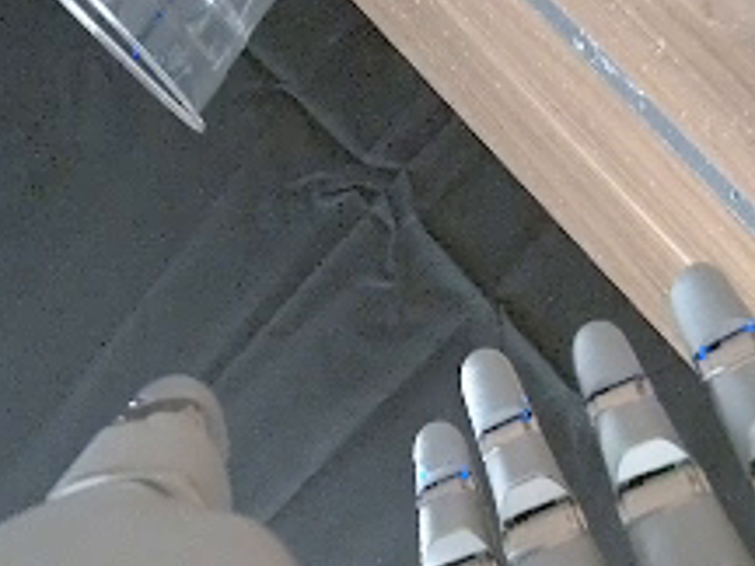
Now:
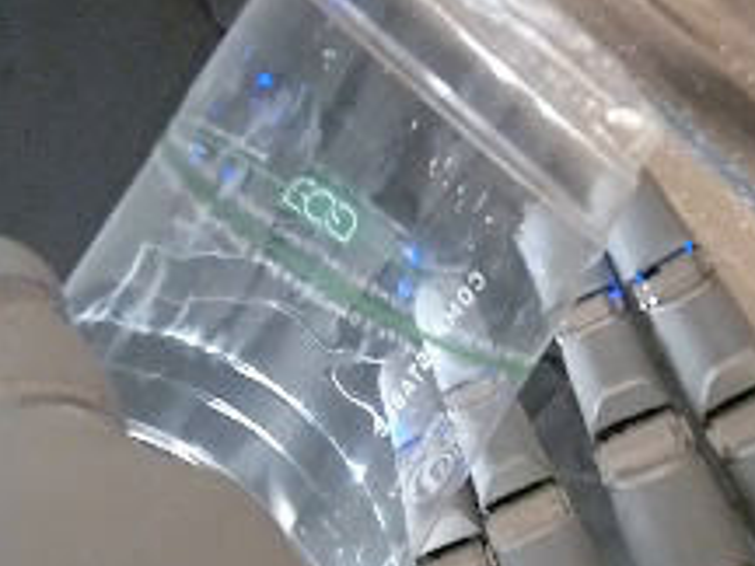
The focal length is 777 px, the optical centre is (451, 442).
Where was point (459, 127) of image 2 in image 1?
out of view
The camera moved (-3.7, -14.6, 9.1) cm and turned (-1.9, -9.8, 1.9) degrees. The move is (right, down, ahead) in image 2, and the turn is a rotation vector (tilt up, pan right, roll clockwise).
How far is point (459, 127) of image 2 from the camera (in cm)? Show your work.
Same point in image 1: out of view, so can't triangulate
Estimated depth ≈ 12.3 cm
